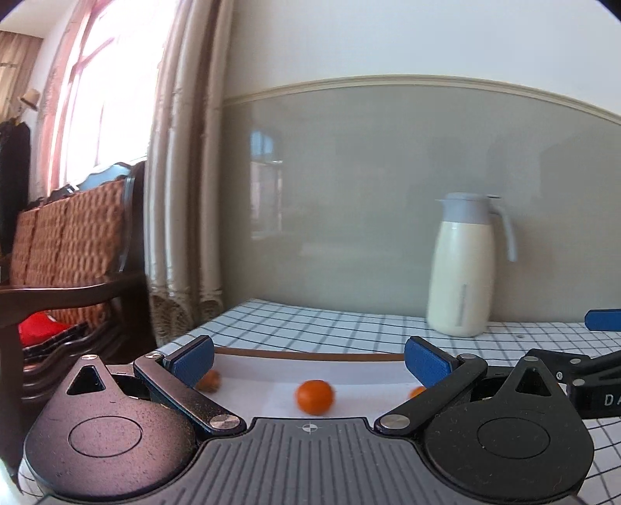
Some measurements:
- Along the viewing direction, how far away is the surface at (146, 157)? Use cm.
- ~70.9 cm
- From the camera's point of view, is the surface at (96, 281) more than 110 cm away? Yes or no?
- No
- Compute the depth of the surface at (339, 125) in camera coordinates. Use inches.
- ~24.5 in
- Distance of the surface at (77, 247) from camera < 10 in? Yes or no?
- No
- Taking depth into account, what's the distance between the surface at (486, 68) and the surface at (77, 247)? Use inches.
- ~52.1 in
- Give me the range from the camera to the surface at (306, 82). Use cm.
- ~62.8 cm
